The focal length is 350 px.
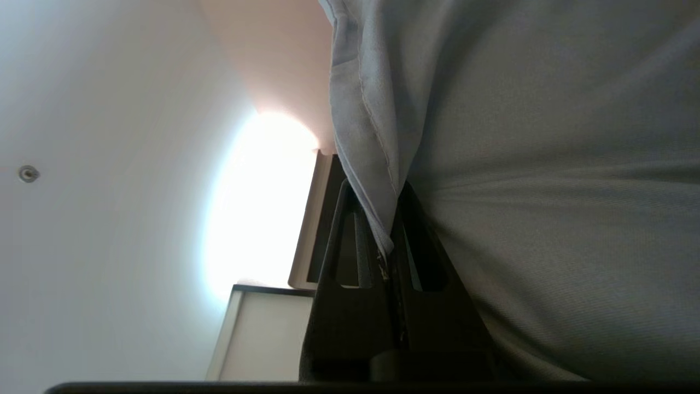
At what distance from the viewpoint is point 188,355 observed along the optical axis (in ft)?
5.857

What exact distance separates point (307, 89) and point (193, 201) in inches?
35.30

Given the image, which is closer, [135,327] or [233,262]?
[135,327]

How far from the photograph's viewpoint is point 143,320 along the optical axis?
145.4cm

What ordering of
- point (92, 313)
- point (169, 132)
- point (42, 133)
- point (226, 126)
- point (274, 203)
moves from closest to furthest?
point (42, 133) < point (92, 313) < point (169, 132) < point (226, 126) < point (274, 203)

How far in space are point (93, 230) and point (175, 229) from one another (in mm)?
401

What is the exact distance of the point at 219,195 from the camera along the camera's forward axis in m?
1.884

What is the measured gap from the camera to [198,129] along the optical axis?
164.8cm

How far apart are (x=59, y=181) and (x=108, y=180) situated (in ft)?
0.540

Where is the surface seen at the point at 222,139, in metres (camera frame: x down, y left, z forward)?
(-0.311, 0.673, 1.845)

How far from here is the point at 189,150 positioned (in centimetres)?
160.7

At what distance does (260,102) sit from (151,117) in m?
0.860

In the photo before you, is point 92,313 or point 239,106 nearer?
point 92,313

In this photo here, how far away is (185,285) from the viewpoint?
1.698 m

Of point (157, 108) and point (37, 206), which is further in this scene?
point (157, 108)

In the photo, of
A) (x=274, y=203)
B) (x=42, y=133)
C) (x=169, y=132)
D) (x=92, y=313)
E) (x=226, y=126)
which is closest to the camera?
(x=42, y=133)

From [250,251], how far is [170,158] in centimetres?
84.5

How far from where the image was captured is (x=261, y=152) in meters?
2.282

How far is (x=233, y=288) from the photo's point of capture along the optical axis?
2.142 m

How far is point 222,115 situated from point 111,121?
66.0 cm

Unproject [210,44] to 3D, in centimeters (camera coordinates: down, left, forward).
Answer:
(-72.5, 66.3, 165.4)

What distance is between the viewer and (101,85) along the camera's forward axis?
114.8cm

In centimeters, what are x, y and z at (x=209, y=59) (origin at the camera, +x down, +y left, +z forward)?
(-66.0, 67.3, 166.7)
